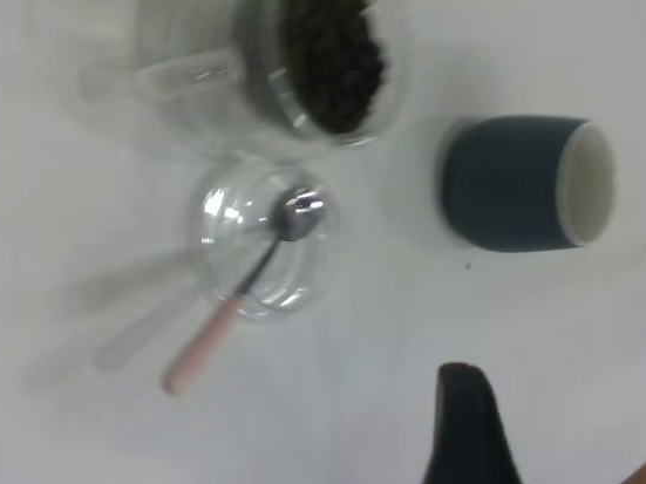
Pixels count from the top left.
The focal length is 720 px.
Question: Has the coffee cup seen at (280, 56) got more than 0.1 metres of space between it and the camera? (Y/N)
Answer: Y

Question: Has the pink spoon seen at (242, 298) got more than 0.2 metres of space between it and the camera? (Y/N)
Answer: Y

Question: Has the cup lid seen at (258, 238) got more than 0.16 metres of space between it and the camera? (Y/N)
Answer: Y

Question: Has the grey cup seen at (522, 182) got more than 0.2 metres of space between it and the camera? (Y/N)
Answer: Y

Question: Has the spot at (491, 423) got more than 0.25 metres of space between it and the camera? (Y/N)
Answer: N

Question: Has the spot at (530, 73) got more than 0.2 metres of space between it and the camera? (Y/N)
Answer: Y

